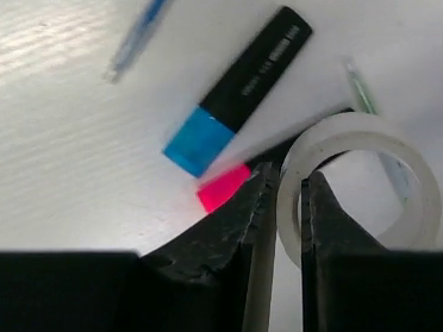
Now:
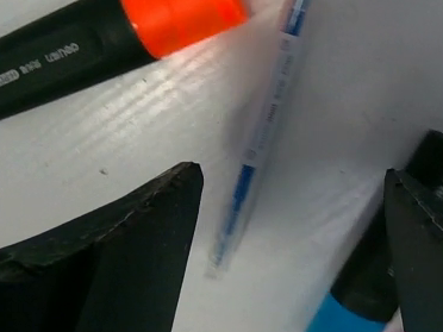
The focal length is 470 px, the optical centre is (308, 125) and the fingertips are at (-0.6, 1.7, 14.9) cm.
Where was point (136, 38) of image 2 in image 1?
out of view
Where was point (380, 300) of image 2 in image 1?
[235, 112]
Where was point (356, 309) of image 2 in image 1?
[217, 117]
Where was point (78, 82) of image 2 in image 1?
out of view
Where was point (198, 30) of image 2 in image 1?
out of view
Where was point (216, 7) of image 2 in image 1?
out of view
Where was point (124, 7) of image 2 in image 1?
out of view
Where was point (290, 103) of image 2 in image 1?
out of view
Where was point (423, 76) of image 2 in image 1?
out of view
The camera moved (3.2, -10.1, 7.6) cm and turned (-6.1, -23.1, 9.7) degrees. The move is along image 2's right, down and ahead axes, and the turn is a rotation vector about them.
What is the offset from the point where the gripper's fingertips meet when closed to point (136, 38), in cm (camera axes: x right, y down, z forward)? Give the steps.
In image 1: out of view, so can't triangulate
Estimated depth ≈ 14.5 cm
Right of the camera = (x − centre x) × depth ÷ focal length = (136 − 308) × 14.5 ÷ 470 = -5.3 cm
Down from the camera = (y − centre y) × depth ÷ focal length = (38 − 125) × 14.5 ÷ 470 = -2.7 cm
Offset = (right, down, depth) − fingertips = (-5.3, -2.7, 14.5) − (-0.6, 1.7, 14.9) = (-4.7, -4.4, -0.4) cm
Between the fingers? no
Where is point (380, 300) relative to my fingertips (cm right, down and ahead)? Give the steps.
In image 1: (235, 112)
Lens distortion: small
Without the rotation = (235, 112) rotated by (6.1, 23.1, -9.7) degrees = (421, 57)
Shift in y = 57 − 300 = -243 px
Pixels from centre = 57 − 125 = -68 px
Depth = (focal length × move down − pixels from centre × move ahead) ÷ shift = (470 × (-10.1) − (-68) × 7.6) ÷ (-243) = (-4747 − (-516.8)) ÷ (-243) = -4230.2 ÷ (-243) = 17.4 cm
Right of the camera = (x − centre x) × depth ÷ focal length = (380 − 308) × 17.4 ÷ 470 = 2.7 cm
Down from the camera = (y − centre y) × depth ÷ focal length = (300 − 125) × 17.4 ÷ 470 = 6.5 cm
Offset = (right, down, depth) − fingertips = (2.7, 6.5, 17.4) − (-0.6, 1.7, 14.9) = (3.3, 4.8, 2.5) cm
Between the fingers? no
